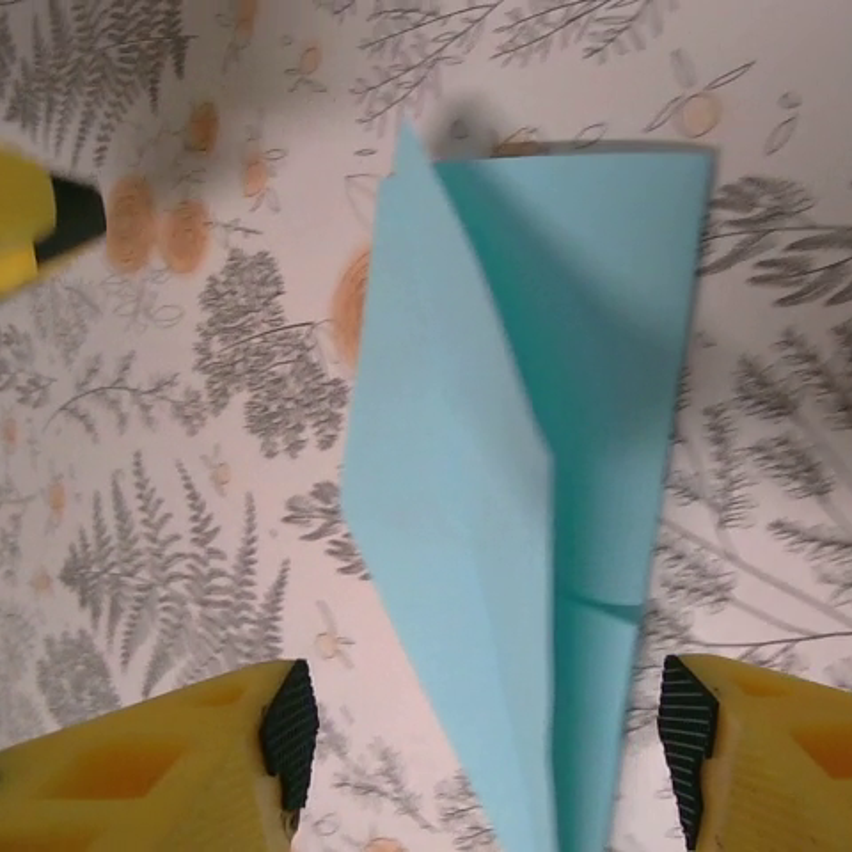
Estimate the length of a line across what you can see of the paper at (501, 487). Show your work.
Real size ≈ 15.8 cm
Endpoints: (462, 762), (548, 157)
Size in pixels = √((548 − 462)² + (762 − 157)²) = 611 px
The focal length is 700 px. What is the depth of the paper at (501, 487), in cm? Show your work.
Depth = focal length × real size / size in pixels = 700 × 15.8 / 611 = 18.1 cm
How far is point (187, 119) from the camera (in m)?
0.257
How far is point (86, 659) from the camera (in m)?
0.302
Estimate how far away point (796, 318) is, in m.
0.139
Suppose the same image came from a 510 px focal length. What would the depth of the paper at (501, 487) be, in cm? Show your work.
Depth = focal length × real size / size in pixels = 510 × 15.8 / 611 = 13.2 cm
